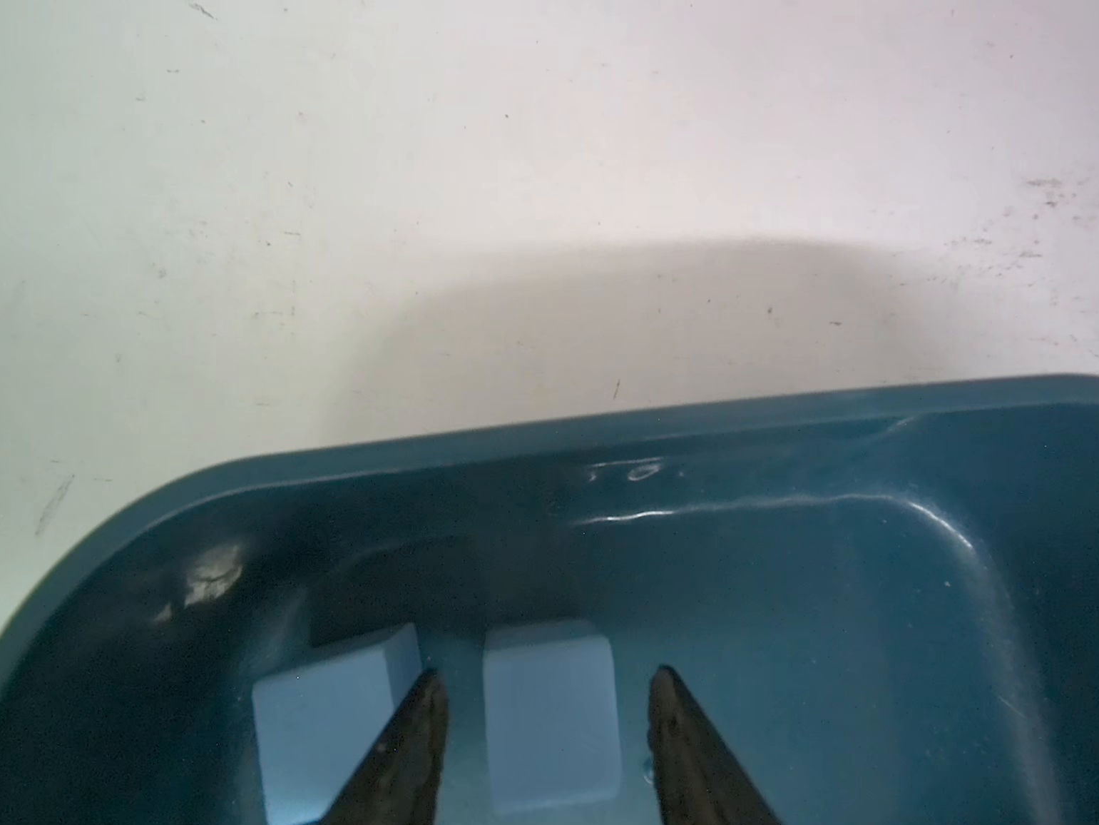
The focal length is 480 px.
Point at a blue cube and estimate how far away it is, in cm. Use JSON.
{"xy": [553, 727], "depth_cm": 10.8}
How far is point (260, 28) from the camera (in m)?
0.18
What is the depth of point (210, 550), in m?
0.10
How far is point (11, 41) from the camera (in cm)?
17.1
